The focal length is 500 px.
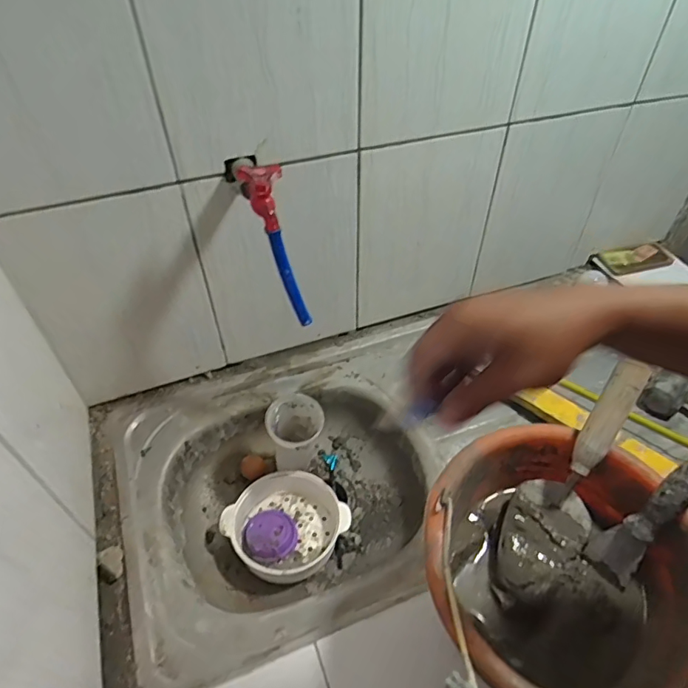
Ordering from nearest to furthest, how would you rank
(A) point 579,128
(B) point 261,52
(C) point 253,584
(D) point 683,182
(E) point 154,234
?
(B) point 261,52 → (E) point 154,234 → (C) point 253,584 → (A) point 579,128 → (D) point 683,182

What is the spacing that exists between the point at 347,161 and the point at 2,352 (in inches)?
19.56

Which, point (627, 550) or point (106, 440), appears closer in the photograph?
point (627, 550)

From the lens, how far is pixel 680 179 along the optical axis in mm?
1082

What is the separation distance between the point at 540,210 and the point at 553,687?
0.861 meters

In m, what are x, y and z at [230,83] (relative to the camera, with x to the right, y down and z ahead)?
(-0.134, -0.307, 0.603)

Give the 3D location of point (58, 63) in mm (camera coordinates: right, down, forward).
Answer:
(-298, -293, 539)

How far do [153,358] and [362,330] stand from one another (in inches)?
15.10

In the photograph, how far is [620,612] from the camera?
525 millimetres

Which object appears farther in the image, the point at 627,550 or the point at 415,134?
the point at 415,134

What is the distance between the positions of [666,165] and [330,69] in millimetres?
804

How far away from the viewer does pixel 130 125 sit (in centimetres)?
59.9

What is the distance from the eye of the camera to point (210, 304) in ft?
2.693

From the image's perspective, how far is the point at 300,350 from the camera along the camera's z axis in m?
0.947

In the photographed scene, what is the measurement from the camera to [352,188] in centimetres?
76.9

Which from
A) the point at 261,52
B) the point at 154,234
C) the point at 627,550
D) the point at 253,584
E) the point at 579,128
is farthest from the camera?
the point at 579,128

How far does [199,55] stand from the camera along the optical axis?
572 mm

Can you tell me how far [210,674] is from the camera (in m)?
0.601

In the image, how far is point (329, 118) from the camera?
0.673 m

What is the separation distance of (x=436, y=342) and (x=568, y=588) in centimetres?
39.5

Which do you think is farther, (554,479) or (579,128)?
(579,128)

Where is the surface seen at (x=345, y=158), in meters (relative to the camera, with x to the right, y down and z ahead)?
(0.002, -0.263, 0.719)

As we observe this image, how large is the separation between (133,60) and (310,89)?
0.204 metres
